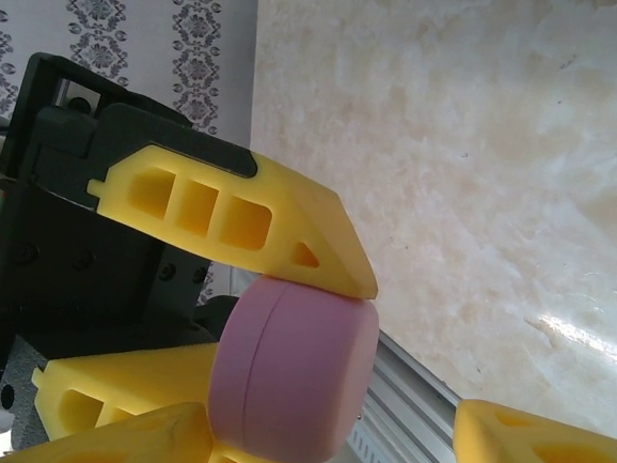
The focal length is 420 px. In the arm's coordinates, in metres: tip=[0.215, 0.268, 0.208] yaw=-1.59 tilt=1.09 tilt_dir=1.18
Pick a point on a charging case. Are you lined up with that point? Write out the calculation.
Charging case: at (295, 375)
Spot straight below the gripper: (330, 420)
Offset right in the picture ≈ 0.009 m (as if seen from straight overhead; perspective puts the point's pixel left of the landing spot)
Offset up in the picture ≈ 0.016 m
Picture right, in the arm's axes = (cos(yaw), sin(yaw)) = (cos(-1.59), sin(-1.59)) = (-0.019, -1.000)
Picture up, in the arm's axes = (-sin(yaw), cos(yaw)) = (1.000, -0.019)
Move = offset right × picture right + offset up × picture up = 0.009 × (-0.019, -1.000) + 0.016 × (1.000, -0.019) = (0.016, -0.009) m
New position = tip + move = (0.215, 0.268) + (0.016, -0.009) = (0.231, 0.259) m
Distance to move = √(0.016² + (-0.009)²) = 0.018 m
Lined up (within 0.02 m)? 0.018 < 0.02, so yes
